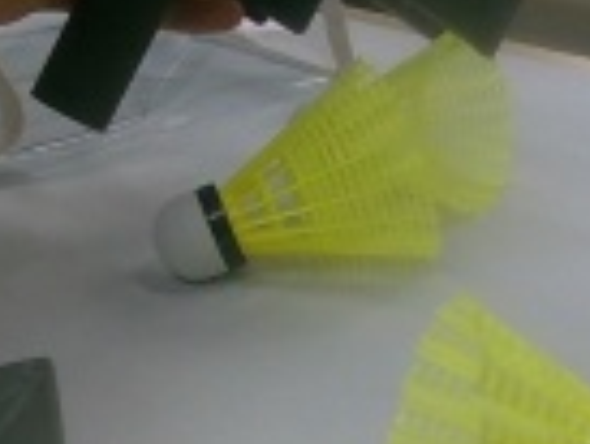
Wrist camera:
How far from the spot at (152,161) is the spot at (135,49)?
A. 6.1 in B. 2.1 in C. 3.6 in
C. 3.6 in
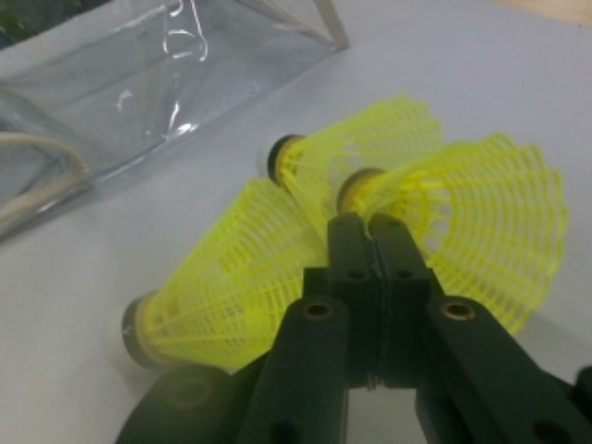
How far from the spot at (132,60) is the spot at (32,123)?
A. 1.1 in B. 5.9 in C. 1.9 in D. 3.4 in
D. 3.4 in
